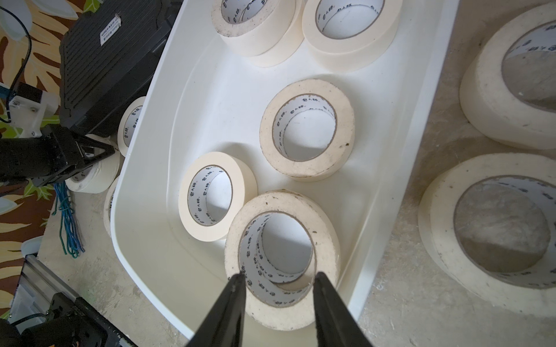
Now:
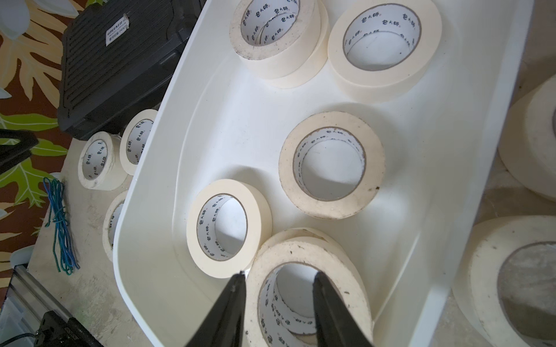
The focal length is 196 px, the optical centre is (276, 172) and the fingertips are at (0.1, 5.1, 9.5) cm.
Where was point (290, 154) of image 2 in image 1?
[269, 122]
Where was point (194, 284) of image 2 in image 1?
[186, 252]
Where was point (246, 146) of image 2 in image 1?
[233, 123]
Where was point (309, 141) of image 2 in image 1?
[288, 110]
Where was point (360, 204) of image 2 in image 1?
[332, 160]
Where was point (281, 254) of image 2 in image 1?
[258, 206]
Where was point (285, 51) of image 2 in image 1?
[260, 26]
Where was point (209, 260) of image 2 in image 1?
[199, 227]
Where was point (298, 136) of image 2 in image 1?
[277, 106]
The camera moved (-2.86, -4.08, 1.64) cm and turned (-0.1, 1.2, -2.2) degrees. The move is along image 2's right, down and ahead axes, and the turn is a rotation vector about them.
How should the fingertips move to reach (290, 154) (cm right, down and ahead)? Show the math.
Match in image 1: (269, 122)
Lens distortion: small, but non-square pixels can throw off triangulation
Estimated depth: about 23.8 cm
Right of the camera = (x - centre x) * depth / focal length = (290 - 276) * 23.8 / 196 = 1.7 cm
Down from the camera = (y - centre y) * depth / focal length = (154 - 172) * 23.8 / 196 = -2.2 cm
From the fingertips = (right, down, depth) - fingertips = (1.7, -2.2, 23.8) - (0.1, 5.1, 9.5) = (1.6, -7.3, 14.3) cm
Between the fingers? no
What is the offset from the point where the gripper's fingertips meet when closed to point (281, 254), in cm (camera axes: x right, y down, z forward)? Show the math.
Match in image 1: (258, 206)
Lens distortion: small
Corrected for the turn = (258, 206) rotated by (0.1, -1.2, 2.2) degrees = (253, 205)
Disparity in y = 205 - 254 = -49 px
Pixels from centre = 205 - 172 = 33 px
Depth = (focal length * move down - pixels from centre * move ahead) / disparity = (196 * (-4.08) - 33 * 1.64) / (-49) = (-799.68 - 54.12) / (-49) = -853.8 / (-49) = 17.4 cm
Right of the camera: about 0.5 cm
Down from the camera: about 6.8 cm
From the fingertips = (right, down, depth) - fingertips = (0.5, 6.8, 17.4) - (0.1, 5.1, 9.5) = (0.4, 1.7, 7.9) cm
Between the fingers? no
